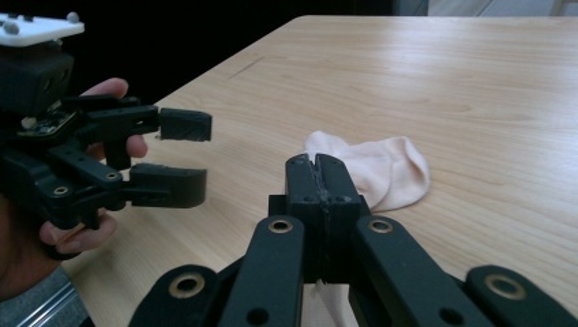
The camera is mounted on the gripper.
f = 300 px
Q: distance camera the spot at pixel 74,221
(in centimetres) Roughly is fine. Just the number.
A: 15
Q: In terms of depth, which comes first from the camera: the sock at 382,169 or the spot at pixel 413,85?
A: sock at 382,169
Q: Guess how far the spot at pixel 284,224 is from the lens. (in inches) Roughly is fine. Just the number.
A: 3
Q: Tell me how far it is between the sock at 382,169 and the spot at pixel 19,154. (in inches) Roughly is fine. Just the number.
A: 9
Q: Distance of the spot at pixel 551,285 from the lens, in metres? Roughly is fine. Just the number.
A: 0.17
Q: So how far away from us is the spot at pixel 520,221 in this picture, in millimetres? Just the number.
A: 199
